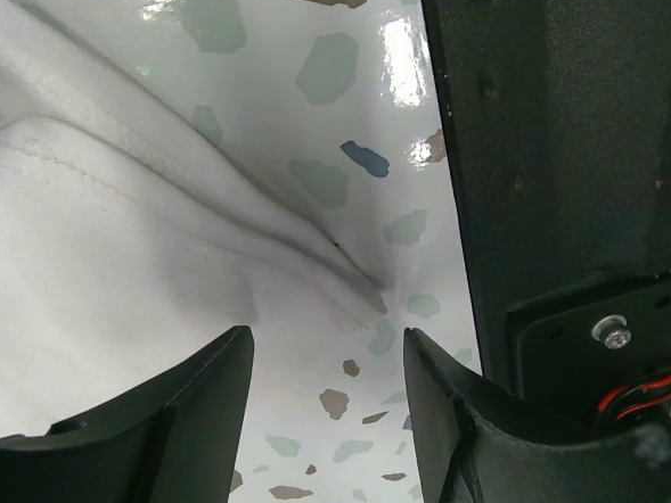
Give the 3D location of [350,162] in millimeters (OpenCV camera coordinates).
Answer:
(4, -26, 129)

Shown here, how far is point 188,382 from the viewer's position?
0.09 metres

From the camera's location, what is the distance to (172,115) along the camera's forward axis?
117 millimetres

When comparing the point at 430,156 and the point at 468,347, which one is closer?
the point at 430,156

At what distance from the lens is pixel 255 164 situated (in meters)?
0.13

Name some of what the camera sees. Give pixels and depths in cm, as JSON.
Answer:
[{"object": "dark bar", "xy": [572, 155], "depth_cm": 13.0}]

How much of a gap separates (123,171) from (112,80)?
0.02 meters

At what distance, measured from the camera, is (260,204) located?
13.4cm

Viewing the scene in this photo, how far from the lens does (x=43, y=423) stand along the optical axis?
0.18 metres

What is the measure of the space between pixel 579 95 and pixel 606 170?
0.03 metres

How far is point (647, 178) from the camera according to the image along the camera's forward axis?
5.36 inches

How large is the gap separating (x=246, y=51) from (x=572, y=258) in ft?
0.41

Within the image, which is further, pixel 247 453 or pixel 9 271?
pixel 247 453

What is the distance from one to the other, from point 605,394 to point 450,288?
0.10 meters

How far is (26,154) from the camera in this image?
0.389 ft

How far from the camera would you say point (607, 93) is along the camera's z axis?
12.0cm

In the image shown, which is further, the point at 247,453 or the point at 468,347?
the point at 247,453

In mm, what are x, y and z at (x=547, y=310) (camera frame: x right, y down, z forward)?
(80, 22, 163)
